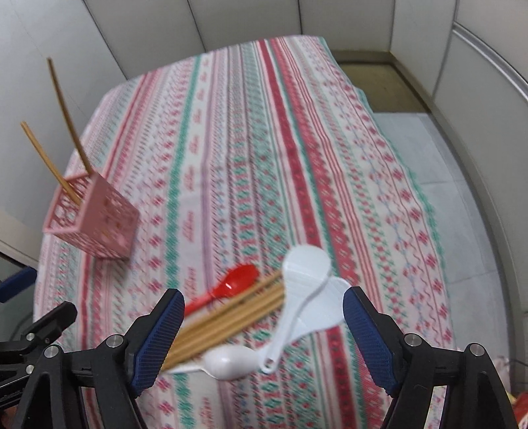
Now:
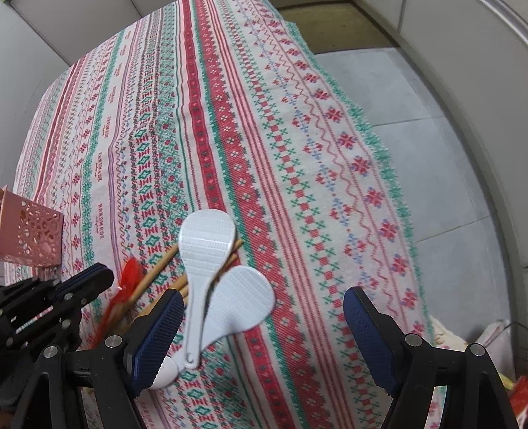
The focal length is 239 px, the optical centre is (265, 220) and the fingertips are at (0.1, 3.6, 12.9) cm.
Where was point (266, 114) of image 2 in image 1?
[349, 166]
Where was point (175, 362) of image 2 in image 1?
[257, 356]
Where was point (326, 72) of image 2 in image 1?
[389, 139]
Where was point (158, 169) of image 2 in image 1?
[257, 193]
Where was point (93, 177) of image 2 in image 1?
[182, 186]
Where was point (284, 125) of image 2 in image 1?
[363, 177]
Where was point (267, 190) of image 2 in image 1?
[351, 223]
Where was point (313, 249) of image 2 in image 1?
[382, 270]
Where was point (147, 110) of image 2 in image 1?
[241, 140]
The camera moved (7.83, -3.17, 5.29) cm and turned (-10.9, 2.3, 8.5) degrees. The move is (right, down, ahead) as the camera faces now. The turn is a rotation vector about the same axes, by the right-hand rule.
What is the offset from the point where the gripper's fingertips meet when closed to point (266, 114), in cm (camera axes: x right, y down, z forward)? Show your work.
In image 1: (349, 166)
Lens distortion: too large to triangulate
Depth by eye ≈ 21.2 cm
Right of the camera ≈ 0.1 cm
Down from the camera ≈ -10.2 cm
Offset = (right, down, depth) - fingertips = (0.1, -10.2, 21.2) - (0.1, 3.6, 12.9) = (0.0, -13.8, 8.3) cm
Would the fingertips close on that exact spot? no
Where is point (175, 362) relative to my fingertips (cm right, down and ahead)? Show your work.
In image 1: (257, 356)
Lens distortion: too large to triangulate
Depth by eye ≈ 17.2 cm
Right of the camera ≈ -7.9 cm
Down from the camera ≈ 12.4 cm
Offset = (right, down, depth) - fingertips = (-7.9, 12.4, 17.2) - (0.1, 3.6, 12.9) = (-8.0, 8.8, 4.3) cm
Would the fingertips close on that exact spot? no
